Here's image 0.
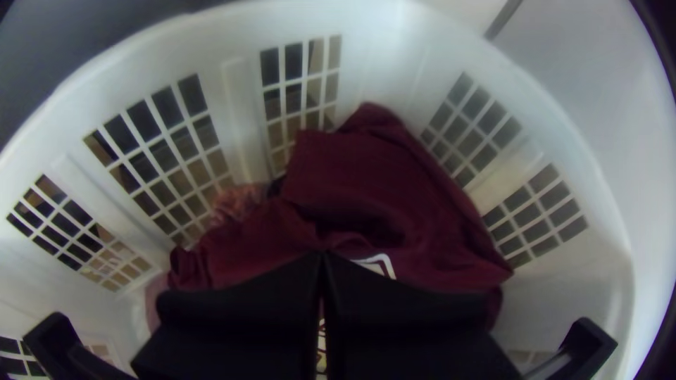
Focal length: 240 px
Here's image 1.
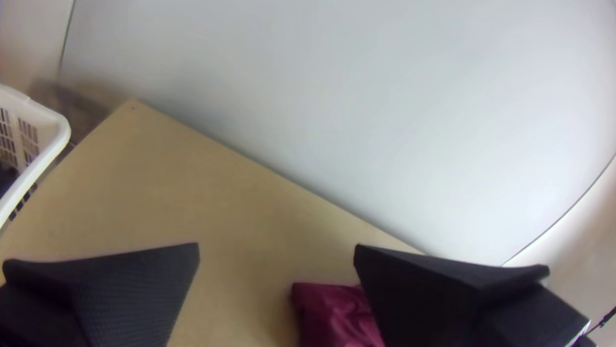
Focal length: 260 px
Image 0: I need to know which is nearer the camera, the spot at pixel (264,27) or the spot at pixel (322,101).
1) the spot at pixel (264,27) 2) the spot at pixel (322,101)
1) the spot at pixel (264,27)
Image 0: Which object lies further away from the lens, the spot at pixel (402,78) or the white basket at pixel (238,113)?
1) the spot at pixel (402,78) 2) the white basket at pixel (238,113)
1) the spot at pixel (402,78)
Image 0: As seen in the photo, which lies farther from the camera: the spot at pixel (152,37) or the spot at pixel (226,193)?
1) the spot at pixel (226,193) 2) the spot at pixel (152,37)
1) the spot at pixel (226,193)
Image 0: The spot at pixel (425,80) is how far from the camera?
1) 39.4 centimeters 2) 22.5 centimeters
2) 22.5 centimeters
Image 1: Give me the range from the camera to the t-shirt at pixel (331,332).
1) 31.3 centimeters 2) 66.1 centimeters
1) 31.3 centimeters
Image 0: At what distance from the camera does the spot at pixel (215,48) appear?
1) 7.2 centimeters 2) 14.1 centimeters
2) 14.1 centimeters
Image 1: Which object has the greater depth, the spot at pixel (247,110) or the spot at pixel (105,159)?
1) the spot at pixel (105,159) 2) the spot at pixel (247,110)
2) the spot at pixel (247,110)
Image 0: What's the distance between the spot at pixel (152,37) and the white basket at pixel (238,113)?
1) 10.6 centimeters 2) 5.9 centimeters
1) 10.6 centimeters
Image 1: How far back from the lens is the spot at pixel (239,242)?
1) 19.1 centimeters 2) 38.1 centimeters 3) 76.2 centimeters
2) 38.1 centimeters
